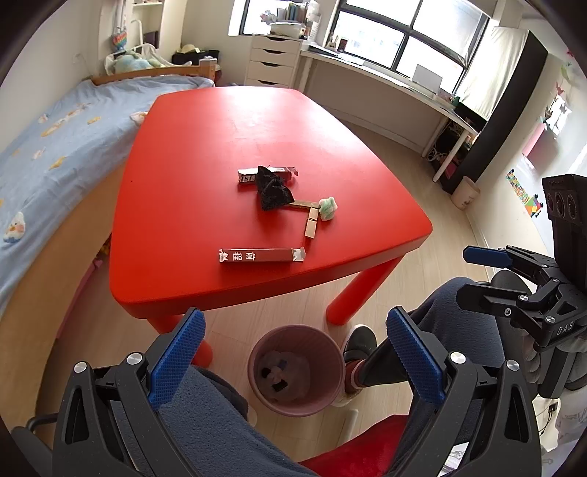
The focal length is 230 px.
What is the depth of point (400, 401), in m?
0.592
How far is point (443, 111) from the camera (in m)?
1.090
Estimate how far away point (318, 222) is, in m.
0.306
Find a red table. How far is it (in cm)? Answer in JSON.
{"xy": [228, 121], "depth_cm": 44.2}
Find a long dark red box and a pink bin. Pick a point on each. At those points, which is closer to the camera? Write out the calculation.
Long dark red box: pixel (261, 254), depth ≈ 23.9 cm
Pink bin: pixel (296, 369), depth ≈ 58.8 cm
Depths: 23.9 < 58.8
Closer to the camera: long dark red box
